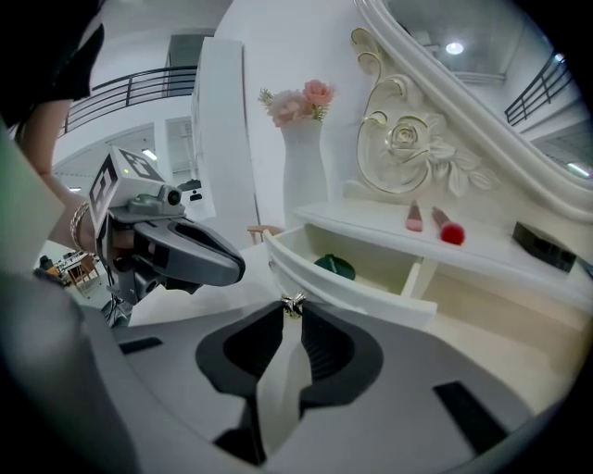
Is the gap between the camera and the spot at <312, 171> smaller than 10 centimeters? No.
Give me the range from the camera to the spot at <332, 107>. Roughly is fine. Approximately 27 centimeters.
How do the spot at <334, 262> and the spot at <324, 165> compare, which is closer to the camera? The spot at <334, 262>.
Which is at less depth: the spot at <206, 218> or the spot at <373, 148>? The spot at <373, 148>.
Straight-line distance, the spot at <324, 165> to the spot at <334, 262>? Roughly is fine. Approximately 29 centimeters.
